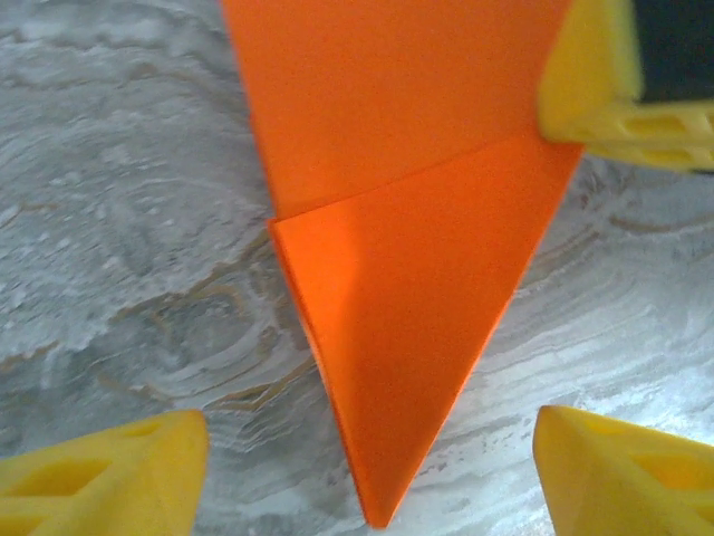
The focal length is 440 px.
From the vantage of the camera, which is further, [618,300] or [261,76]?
[618,300]

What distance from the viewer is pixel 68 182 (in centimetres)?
15.2

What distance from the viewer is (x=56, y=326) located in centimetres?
14.2

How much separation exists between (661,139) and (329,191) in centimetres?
7.6

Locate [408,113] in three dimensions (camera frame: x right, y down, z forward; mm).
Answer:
(13, -43, 120)

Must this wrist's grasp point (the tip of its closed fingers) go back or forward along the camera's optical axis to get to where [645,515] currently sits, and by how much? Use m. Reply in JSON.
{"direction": "back", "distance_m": 0.035}

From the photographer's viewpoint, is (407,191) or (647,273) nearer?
(407,191)

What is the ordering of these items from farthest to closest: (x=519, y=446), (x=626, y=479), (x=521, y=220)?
(x=519, y=446)
(x=521, y=220)
(x=626, y=479)

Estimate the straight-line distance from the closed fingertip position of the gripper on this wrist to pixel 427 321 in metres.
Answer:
0.04

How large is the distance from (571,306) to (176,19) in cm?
17.8

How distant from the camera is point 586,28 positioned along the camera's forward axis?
0.283 feet

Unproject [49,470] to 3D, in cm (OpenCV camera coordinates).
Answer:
(-5.0, 3.2, 6.9)

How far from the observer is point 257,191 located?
0.499 ft

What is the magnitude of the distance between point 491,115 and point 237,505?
136 mm

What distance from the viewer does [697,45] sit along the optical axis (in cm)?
6.9

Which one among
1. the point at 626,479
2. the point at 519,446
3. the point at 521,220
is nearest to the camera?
the point at 626,479

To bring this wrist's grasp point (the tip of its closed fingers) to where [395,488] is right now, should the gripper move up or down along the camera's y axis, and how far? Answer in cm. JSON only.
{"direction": "down", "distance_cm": 2.5}

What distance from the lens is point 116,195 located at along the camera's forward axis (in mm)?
151

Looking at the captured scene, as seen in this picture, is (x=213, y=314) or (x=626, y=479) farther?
(x=213, y=314)

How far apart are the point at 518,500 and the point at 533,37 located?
139 mm

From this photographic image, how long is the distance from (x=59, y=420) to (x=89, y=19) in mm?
146

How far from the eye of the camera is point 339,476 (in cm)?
13.3

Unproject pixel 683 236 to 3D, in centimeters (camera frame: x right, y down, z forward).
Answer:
(11.1, -1.1, 15.0)

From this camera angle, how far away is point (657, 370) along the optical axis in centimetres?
14.0

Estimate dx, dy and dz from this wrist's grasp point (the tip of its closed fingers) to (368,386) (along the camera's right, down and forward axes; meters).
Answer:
(0.000, -0.004, 0.024)

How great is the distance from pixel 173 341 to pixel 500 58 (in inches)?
5.19

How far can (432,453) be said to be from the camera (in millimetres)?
135
